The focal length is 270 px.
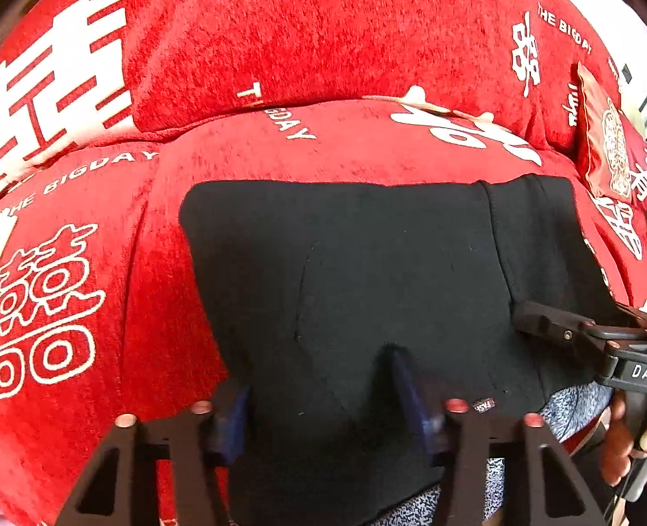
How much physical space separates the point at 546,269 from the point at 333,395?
153 millimetres

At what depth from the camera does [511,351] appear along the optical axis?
0.114m

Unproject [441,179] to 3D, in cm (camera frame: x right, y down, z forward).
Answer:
(13.2, -9.6, 27.7)

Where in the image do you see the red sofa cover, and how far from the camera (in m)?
(107, 269), 0.194 m

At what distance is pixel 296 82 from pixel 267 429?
1.317 ft

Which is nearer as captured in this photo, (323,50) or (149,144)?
(323,50)

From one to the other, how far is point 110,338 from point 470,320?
25.1cm

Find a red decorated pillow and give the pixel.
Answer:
(608,141)

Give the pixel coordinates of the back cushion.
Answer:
[327, 40]

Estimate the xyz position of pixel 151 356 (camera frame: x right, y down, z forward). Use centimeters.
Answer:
(-12.7, 6.6, 16.1)

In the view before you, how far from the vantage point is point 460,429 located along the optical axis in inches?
2.25

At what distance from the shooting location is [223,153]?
280 millimetres

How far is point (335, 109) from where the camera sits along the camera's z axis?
0.359 m

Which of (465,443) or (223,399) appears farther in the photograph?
(223,399)

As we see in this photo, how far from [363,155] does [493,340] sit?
9.35 inches

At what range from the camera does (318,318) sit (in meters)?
0.114

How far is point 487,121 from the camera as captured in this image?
0.448 metres

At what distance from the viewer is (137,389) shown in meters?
0.147

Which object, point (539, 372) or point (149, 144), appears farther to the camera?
point (149, 144)

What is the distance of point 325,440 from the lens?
9.1 centimetres
